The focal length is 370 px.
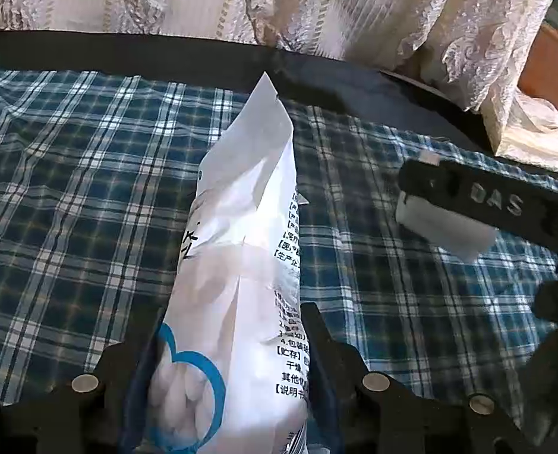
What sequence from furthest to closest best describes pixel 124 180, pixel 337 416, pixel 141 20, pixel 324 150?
pixel 141 20 → pixel 324 150 → pixel 124 180 → pixel 337 416

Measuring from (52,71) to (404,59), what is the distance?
1.089ft

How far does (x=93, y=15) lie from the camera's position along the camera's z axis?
28.4cm

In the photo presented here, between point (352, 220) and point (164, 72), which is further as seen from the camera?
point (164, 72)

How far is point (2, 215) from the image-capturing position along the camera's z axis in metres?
0.156

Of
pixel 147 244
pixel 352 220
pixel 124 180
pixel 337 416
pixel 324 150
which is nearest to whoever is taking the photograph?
pixel 337 416

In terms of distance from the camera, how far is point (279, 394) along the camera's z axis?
0.260 feet

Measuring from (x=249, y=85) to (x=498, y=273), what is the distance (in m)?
0.251

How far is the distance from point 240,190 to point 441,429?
88 millimetres

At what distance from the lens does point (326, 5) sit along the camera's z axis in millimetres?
286

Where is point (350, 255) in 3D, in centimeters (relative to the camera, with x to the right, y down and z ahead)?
(4.1, 1.6, 20.8)

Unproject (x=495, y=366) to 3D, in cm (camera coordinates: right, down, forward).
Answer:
(13.5, 8.5, 18.6)

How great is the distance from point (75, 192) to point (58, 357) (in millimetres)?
95

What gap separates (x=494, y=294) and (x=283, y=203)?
0.193 metres

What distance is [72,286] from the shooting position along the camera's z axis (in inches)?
5.84

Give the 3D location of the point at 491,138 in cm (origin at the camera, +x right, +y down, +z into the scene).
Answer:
(23.8, -9.3, 34.8)

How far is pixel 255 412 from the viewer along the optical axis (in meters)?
0.075

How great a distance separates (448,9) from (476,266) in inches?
8.19

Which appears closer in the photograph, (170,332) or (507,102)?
(170,332)

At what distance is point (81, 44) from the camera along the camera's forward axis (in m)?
0.281

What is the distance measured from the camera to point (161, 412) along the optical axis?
3.10 inches

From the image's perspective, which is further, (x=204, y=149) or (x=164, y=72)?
(x=164, y=72)

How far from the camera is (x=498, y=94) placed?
1.008ft
